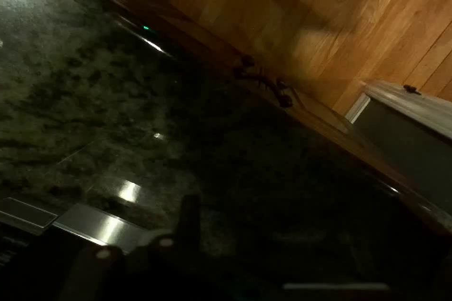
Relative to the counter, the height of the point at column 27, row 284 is 5.5 inches.
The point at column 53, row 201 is 0.0 inches above the counter.
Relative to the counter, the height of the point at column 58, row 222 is 1.8 inches.
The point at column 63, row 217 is 1.5 inches above the counter.
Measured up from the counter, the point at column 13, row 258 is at 4.6 inches.
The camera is 14.9 inches above the counter.
